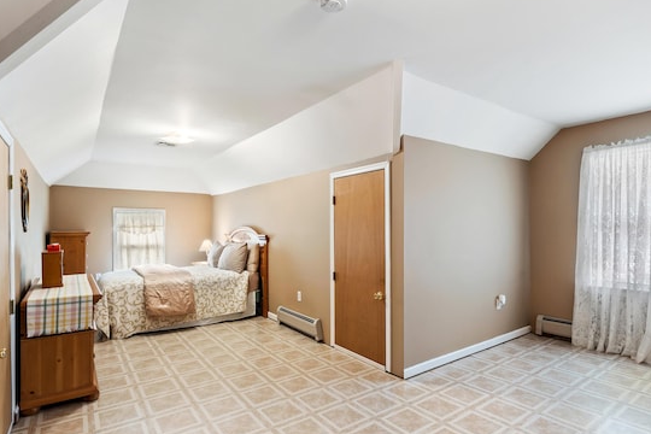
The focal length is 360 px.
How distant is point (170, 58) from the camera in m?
2.52

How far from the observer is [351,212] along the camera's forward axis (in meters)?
3.78

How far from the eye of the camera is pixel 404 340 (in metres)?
3.12

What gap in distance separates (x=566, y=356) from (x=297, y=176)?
3.68 metres

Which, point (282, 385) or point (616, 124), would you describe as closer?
point (282, 385)

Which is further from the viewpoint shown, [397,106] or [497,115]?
[497,115]

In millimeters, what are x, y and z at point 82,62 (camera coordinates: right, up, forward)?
(-1472, 935, 2283)

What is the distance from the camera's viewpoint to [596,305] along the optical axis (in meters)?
3.79

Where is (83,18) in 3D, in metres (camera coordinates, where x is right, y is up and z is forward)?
(-1.17, 0.96, 1.84)

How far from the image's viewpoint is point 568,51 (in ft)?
7.82

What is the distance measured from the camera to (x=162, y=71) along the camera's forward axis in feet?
8.98

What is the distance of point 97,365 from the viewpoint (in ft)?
11.6

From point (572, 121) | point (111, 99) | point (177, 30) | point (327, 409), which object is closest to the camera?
point (177, 30)

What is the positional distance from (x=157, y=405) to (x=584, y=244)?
14.7ft

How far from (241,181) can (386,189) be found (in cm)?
340

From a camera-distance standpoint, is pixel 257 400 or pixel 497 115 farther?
pixel 497 115

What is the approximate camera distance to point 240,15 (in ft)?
6.57

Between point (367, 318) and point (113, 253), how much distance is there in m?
5.49

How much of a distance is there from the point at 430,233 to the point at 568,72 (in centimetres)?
165

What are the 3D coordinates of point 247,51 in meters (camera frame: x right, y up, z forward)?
(-0.50, 1.08, 2.41)

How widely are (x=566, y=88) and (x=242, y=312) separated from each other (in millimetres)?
4664

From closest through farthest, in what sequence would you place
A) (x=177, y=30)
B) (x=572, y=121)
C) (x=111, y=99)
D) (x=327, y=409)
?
(x=177, y=30) < (x=327, y=409) < (x=111, y=99) < (x=572, y=121)

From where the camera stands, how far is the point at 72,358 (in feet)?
8.97
